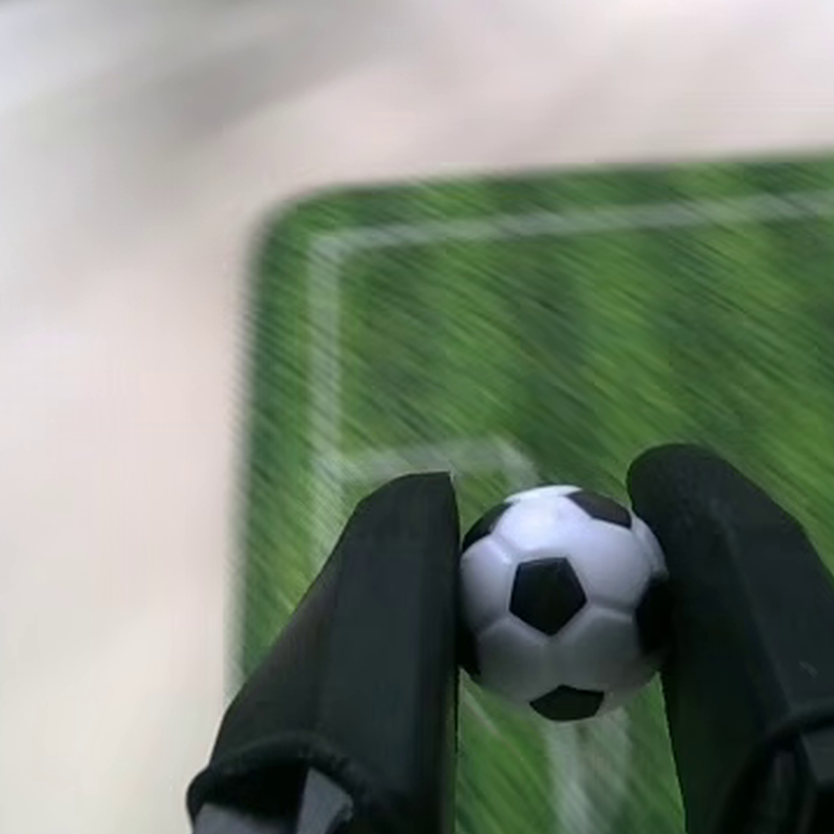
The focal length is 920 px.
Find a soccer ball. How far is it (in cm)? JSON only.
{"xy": [554, 600], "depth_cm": 8.1}
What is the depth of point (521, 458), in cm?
14.9
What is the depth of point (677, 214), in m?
0.180
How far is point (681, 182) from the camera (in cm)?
18.5
